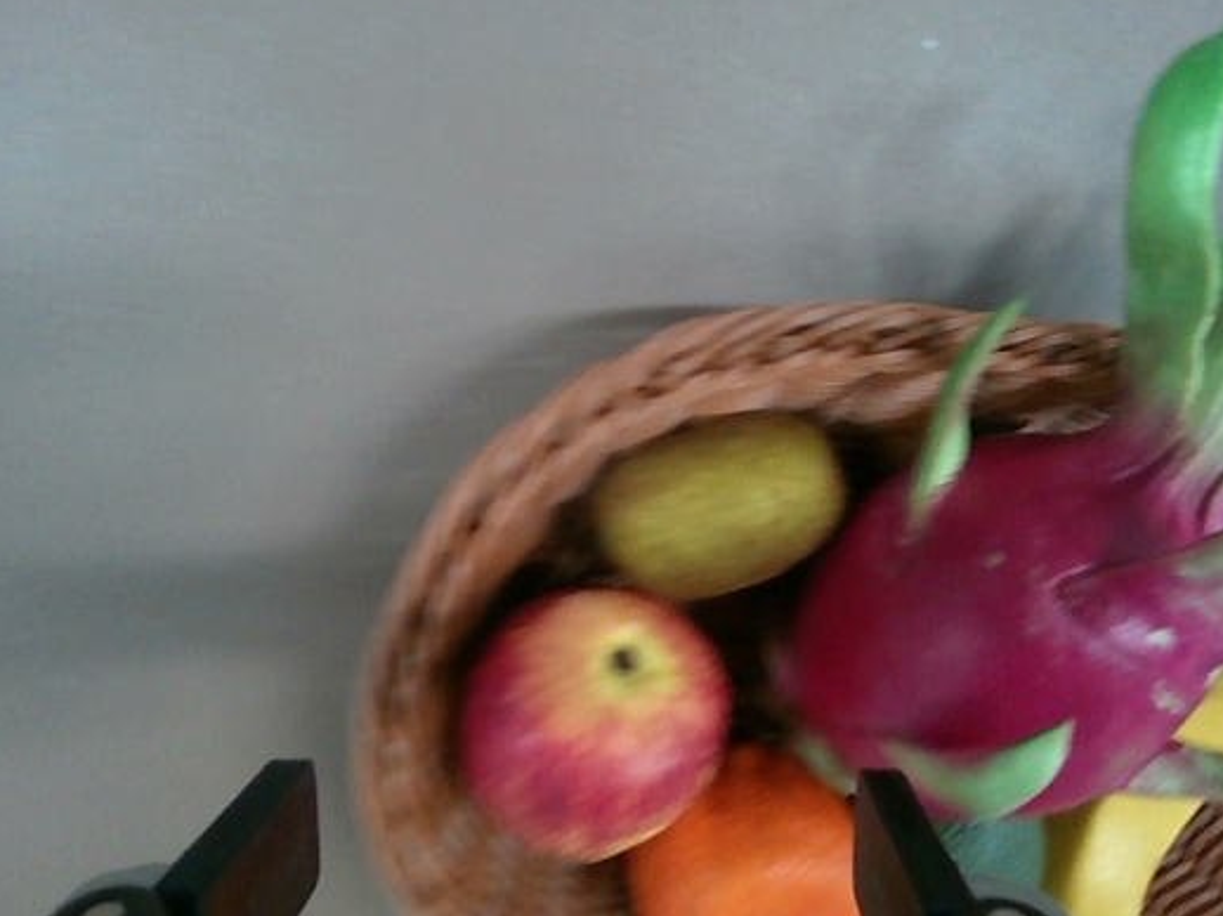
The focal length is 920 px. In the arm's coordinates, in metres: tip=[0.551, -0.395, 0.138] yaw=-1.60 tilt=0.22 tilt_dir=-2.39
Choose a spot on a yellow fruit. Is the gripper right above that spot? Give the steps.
Yellow fruit: at (723, 501)
Where the gripper would land: (559, 651)
Offset right in the image ≈ 0.043 m
Offset up in the image ≈ 0.037 m
Image right, in the arm's axes = (cos(yaw), sin(yaw)) = (cos(-1.60), sin(-1.60)) = (-0.029, -1.000)
Image up, in the arm's axes = (-sin(yaw), cos(yaw)) = (1.000, -0.029)
Move = offset right × image right + offset up × image up = 0.043 × (-0.029, -1.000) + 0.037 × (1.000, -0.029) = (0.036, -0.044) m
Target = tip + move = (0.551, -0.395) + (0.036, -0.044) = (0.587, -0.439) m
Distance to move = √(0.036² + (-0.044)²) = 0.057 m
Lined up (within 0.02 m)? 0.057 ≥ 0.02, so no
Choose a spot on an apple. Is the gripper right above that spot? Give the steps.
Apple: at (598, 695)
Where the gripper would land: (559, 651)
Offset right in the image ≈ 0.008 m
Offset up in the image ≈ -0.010 m
Image right, in the arm's axes = (cos(yaw), sin(yaw)) = (cos(-1.60), sin(-1.60)) = (-0.029, -1.000)
Image up, in the arm's axes = (-sin(yaw), cos(yaw)) = (1.000, -0.029)
Move = offset right × image right + offset up × image up = 0.008 × (-0.029, -1.000) + (-0.010) × (1.000, -0.029) = (-0.010, -0.008) m
Target = tip + move = (0.551, -0.395) + (-0.010, -0.008) = (0.541, -0.403) m
Distance to move = √((-0.010)² + (-0.008)²) = 0.013 m
Lined up (within 0.02 m)? 0.013 < 0.02, so yes
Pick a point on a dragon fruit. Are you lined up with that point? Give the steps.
Dragon fruit: at (1032, 600)
Where the gripper would land: (559, 651)
Offset right in the image ≈ 0.105 m
Offset up in the image ≈ 0.020 m
Image right, in the arm's axes = (cos(yaw), sin(yaw)) = (cos(-1.60), sin(-1.60)) = (-0.029, -1.000)
Image up, in the arm's axes = (-sin(yaw), cos(yaw)) = (1.000, -0.029)
Move = offset right × image right + offset up × image up = 0.105 × (-0.029, -1.000) + 0.020 × (1.000, -0.029) = (0.017, -0.106) m
Target = tip + move = (0.551, -0.395) + (0.017, -0.106) = (0.568, -0.501) m
Distance to move = √(0.017² + (-0.106)²) = 0.107 m
Lined up (within 0.02 m)? 0.107 ≥ 0.02, so no
